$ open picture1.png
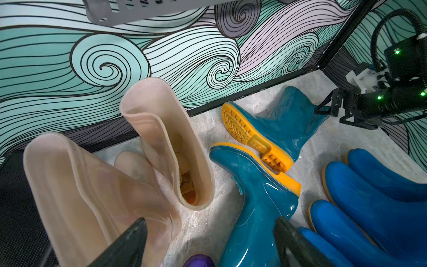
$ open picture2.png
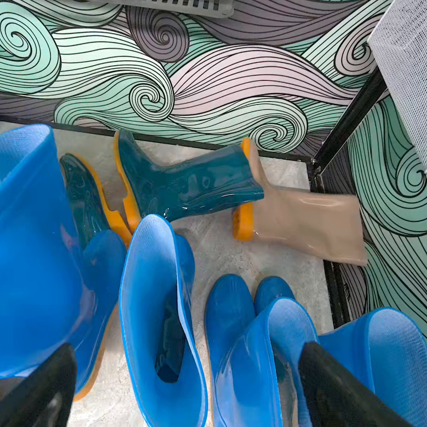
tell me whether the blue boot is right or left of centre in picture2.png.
Left
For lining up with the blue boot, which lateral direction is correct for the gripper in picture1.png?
Right
